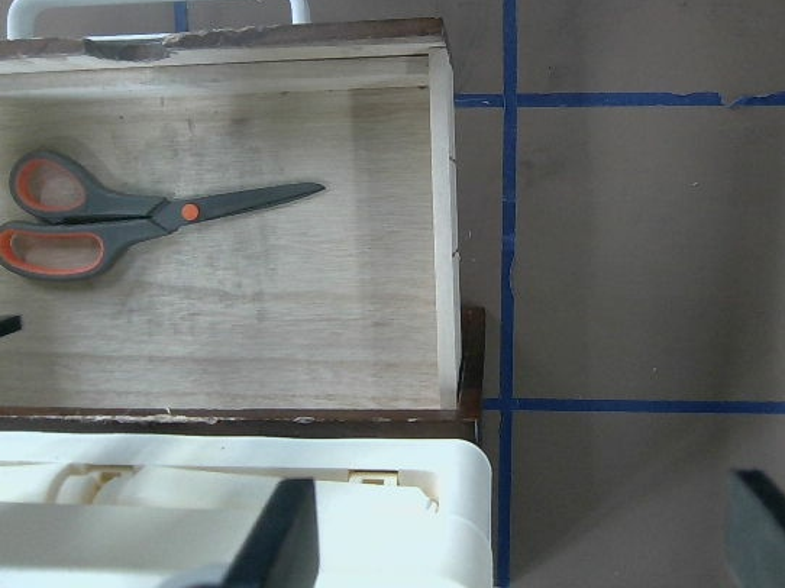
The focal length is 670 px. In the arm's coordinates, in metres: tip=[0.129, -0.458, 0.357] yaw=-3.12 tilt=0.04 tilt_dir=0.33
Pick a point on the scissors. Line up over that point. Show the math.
Scissors: pixel (94, 225)
Where the gripper would land: (505, 262)
Error right in the picture ~ -0.241 m
Error up in the picture ~ 0.045 m
Picture right, in the arm's axes = (cos(yaw), sin(yaw)) = (cos(-3.12), sin(-3.12)) = (-1.000, -0.022)
Picture up, in the arm's axes = (-sin(yaw), cos(yaw)) = (0.022, -1.000)
Move = error right * picture right + error up * picture up = -0.241 * (-1.000, -0.022) + 0.045 * (0.022, -1.000) = (0.242, -0.040) m
Target = tip + move = (0.129, -0.458) + (0.242, -0.040) = (0.371, -0.498) m
Distance to move = sqrt(0.242**2 + (-0.040)**2) = 0.245 m
Lined up already (within 0.02 m)? 0.245 >= 0.02, so no
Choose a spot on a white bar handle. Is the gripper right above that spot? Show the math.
White bar handle: pixel (36, 0)
Where the gripper would land: (505, 262)
Error right in the picture ~ -0.252 m
Error up in the picture ~ 0.169 m
Picture right, in the arm's axes = (cos(yaw), sin(yaw)) = (cos(-3.12), sin(-3.12)) = (-1.000, -0.022)
Picture up, in the arm's axes = (-sin(yaw), cos(yaw)) = (0.022, -1.000)
Move = error right * picture right + error up * picture up = -0.252 * (-1.000, -0.022) + 0.169 * (0.022, -1.000) = (0.256, -0.163) m
Target = tip + move = (0.129, -0.458) + (0.256, -0.163) = (0.385, -0.621) m
Distance to move = sqrt(0.256**2 + (-0.163)**2) = 0.303 m
Lined up (within 0.02 m)? 0.303 >= 0.02, so no
